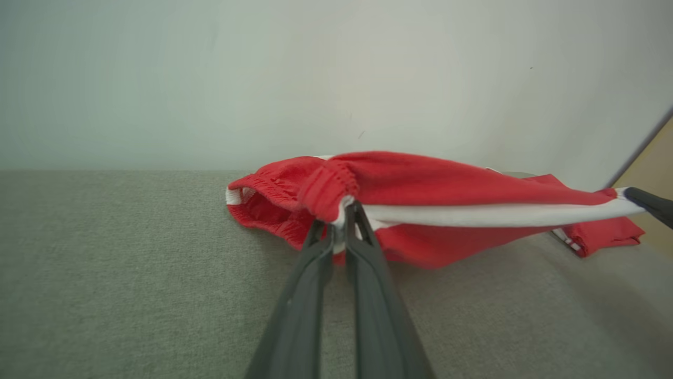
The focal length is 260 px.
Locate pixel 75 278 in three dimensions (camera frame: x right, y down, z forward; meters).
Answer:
(-0.153, 0.057, 0.144)

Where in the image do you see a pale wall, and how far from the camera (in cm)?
[336, 79], 40.3 cm

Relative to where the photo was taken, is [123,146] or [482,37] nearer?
[123,146]

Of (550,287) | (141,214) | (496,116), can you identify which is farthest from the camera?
(496,116)

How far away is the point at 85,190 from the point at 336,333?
0.233 m

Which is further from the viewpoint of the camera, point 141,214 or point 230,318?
point 141,214

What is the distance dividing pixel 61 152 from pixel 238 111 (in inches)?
9.15

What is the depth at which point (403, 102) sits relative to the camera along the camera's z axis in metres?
0.473

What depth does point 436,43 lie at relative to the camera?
430 mm

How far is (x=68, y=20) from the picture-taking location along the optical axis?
25.6cm

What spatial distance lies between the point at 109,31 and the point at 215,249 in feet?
0.953

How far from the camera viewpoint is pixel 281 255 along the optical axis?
0.644 feet

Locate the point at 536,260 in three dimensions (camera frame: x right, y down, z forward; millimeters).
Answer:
(229, 89, 281)

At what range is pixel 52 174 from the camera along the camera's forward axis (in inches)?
8.47

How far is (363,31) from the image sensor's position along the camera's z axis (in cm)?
37.8

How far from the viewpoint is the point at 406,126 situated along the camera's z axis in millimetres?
504

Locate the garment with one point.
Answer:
(415, 210)

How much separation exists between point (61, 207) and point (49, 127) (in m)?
0.205

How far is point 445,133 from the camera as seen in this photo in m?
0.551
